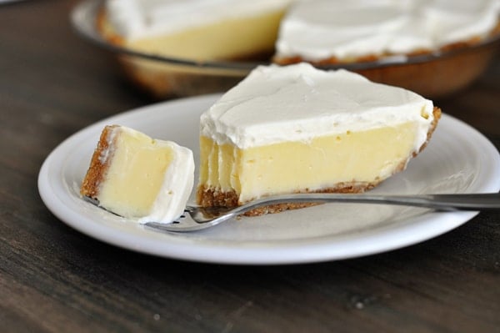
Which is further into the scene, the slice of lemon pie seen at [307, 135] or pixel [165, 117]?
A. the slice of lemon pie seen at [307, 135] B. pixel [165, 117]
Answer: B
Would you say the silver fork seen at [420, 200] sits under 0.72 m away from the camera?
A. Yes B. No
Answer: A
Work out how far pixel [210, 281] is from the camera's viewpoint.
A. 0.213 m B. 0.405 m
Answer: B
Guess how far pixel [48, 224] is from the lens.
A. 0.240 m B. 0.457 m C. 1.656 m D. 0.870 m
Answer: B
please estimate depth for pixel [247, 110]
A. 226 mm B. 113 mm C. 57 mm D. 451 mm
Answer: D
